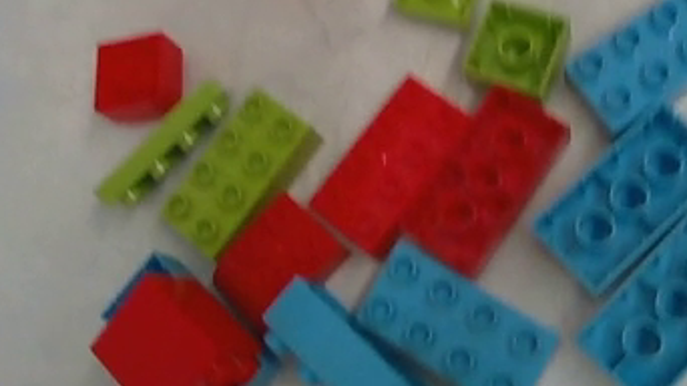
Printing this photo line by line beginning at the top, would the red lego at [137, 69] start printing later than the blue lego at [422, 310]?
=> no
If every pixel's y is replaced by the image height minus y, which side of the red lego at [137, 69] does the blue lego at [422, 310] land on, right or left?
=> right
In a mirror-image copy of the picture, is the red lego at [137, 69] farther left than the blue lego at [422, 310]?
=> no
